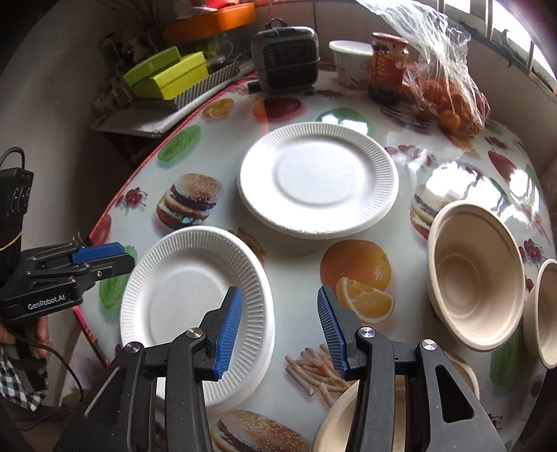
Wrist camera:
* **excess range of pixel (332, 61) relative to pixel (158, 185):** 5.7 in
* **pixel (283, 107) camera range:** 12.5 in
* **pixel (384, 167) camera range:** 8.2 in
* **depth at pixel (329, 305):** 3.8 in
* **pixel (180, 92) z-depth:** 16.0 in
